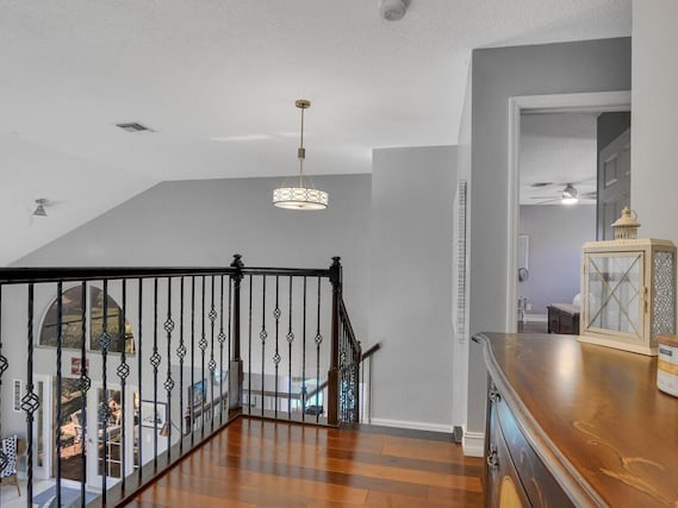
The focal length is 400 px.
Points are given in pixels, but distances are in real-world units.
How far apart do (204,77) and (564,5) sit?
235cm

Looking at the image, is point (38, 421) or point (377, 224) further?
point (38, 421)

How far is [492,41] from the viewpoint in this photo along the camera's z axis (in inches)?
91.8

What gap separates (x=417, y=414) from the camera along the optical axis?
4.46 metres

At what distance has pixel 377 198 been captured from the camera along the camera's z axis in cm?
482

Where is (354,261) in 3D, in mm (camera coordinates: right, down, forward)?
(244, 109, 6042)

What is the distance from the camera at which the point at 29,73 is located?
2961mm

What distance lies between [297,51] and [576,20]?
1615 millimetres

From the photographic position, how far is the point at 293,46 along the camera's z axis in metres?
2.49

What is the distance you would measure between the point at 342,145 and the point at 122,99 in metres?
2.26

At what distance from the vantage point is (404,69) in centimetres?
274

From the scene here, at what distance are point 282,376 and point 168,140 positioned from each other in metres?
4.14

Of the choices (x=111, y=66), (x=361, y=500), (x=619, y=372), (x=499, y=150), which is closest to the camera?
(x=619, y=372)

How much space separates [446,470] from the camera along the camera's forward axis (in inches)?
80.7

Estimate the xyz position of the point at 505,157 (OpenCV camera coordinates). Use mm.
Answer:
(1007, -581, 2354)

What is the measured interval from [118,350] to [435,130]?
272 inches

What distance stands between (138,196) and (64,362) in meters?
3.61

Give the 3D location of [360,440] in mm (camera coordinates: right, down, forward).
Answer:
(131, 1117, 2366)

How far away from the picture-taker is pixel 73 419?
26.2 ft

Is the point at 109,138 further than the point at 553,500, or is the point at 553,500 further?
the point at 109,138

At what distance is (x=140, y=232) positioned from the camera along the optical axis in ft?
23.4

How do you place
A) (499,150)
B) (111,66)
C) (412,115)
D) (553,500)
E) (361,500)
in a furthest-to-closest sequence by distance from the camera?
(412,115)
(111,66)
(499,150)
(361,500)
(553,500)

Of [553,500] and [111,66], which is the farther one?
[111,66]
